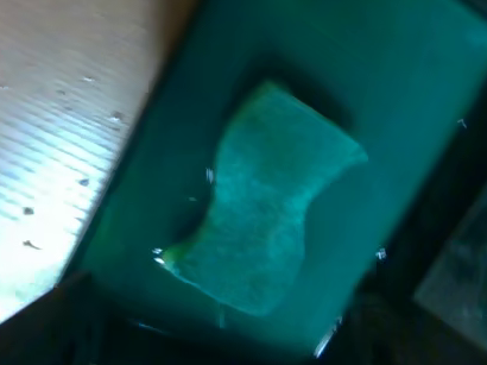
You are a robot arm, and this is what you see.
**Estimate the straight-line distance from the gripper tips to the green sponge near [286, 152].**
115 mm.

